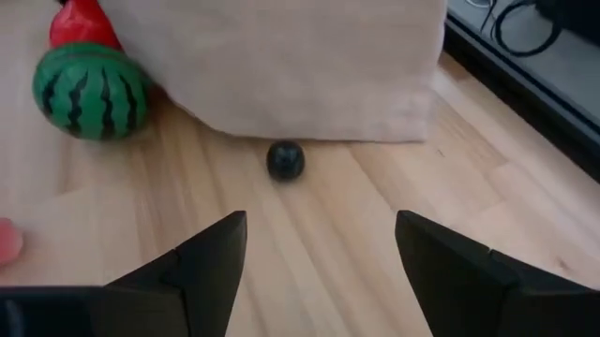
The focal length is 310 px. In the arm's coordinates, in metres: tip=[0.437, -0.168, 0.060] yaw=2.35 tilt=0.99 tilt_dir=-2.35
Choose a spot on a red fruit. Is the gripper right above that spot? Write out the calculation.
Red fruit: pixel (82, 23)
Going straight down, the gripper lands at: (320, 279)
Offset right in the image ≈ -0.158 m
Offset up in the image ≈ 0.150 m
Image right, in the arm's axes = (cos(yaw), sin(yaw)) = (cos(2.35), sin(2.35)) = (-0.703, 0.711)
Image up, in the arm's axes = (-sin(yaw), cos(yaw)) = (-0.711, -0.703)
Move = offset right * image right + offset up * image up = -0.158 * (-0.703, 0.711) + 0.150 * (-0.711, -0.703) = (0.004, -0.218) m
Goal = tip + move = (0.437, -0.168) + (0.004, -0.218) = (0.441, -0.386) m
Distance to move = sqrt(0.004^2 + (-0.218)^2) = 0.218 m
Lined up (within 0.02 m)? 0.218 >= 0.02, so no
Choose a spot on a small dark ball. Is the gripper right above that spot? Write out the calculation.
Small dark ball: pixel (285, 160)
Going straight down, the gripper lands at: (320, 279)
Offset right in the image ≈ -0.020 m
Offset up in the image ≈ 0.067 m
Image right, in the arm's axes = (cos(yaw), sin(yaw)) = (cos(2.35), sin(2.35)) = (-0.703, 0.711)
Image up, in the arm's axes = (-sin(yaw), cos(yaw)) = (-0.711, -0.703)
Move = offset right * image right + offset up * image up = -0.020 * (-0.703, 0.711) + 0.067 * (-0.711, -0.703) = (-0.034, -0.061) m
Goal = tip + move = (0.437, -0.168) + (-0.034, -0.061) = (0.403, -0.229) m
Distance to move = sqrt((-0.034)^2 + (-0.061)^2) = 0.070 m
Lined up (within 0.02 m)? 0.070 >= 0.02, so no
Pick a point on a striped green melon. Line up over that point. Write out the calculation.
Striped green melon: pixel (89, 90)
Going straight down, the gripper lands at: (320, 279)
Offset right in the image ≈ -0.131 m
Offset up in the image ≈ 0.089 m
Image right, in the arm's axes = (cos(yaw), sin(yaw)) = (cos(2.35), sin(2.35)) = (-0.703, 0.711)
Image up, in the arm's axes = (-sin(yaw), cos(yaw)) = (-0.711, -0.703)
Move = offset right * image right + offset up * image up = -0.131 * (-0.703, 0.711) + 0.089 * (-0.711, -0.703) = (0.029, -0.156) m
Goal = tip + move = (0.437, -0.168) + (0.029, -0.156) = (0.466, -0.324) m
Distance to move = sqrt(0.029^2 + (-0.156)^2) = 0.159 m
Lined up before the move (within 0.02 m)? 0.159 >= 0.02, so no
